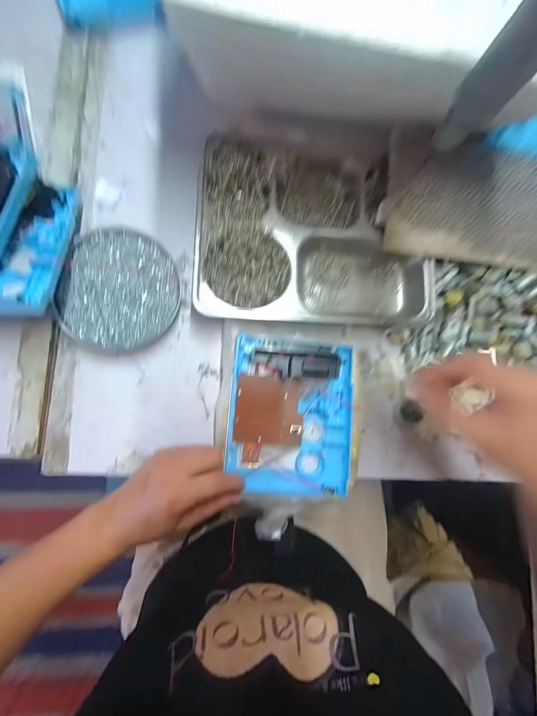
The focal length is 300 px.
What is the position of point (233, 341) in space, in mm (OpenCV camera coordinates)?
(-38, -18, 335)

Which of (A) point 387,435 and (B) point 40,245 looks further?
(A) point 387,435

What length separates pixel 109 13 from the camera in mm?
373

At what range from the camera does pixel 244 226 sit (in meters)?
0.339

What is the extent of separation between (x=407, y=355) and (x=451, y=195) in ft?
0.649

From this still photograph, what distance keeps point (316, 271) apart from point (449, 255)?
15.9 centimetres

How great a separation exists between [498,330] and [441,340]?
0.263 feet

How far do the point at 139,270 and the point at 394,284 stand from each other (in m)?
0.317

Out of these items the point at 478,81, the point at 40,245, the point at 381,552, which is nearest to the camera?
the point at 478,81

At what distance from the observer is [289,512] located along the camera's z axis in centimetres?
33.7

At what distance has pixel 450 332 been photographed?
37.3cm

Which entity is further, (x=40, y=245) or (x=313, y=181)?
(x=313, y=181)

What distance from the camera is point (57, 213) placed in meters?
0.327

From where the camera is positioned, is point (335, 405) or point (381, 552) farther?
point (381, 552)

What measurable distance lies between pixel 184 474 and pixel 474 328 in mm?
381

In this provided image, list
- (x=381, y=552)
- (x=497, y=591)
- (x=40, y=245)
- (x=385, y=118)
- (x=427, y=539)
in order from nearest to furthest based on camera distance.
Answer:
(x=40, y=245), (x=385, y=118), (x=381, y=552), (x=497, y=591), (x=427, y=539)

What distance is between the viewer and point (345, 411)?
33.8 cm

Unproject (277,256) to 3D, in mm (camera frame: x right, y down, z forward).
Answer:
(10, -116, 347)

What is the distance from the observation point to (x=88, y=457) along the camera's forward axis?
1.104ft

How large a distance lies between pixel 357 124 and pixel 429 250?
0.183 meters

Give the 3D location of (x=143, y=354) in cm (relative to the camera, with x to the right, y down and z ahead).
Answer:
(-14.5, -0.4, 35.1)

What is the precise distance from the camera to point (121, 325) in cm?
34.5

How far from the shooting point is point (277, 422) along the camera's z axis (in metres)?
0.328
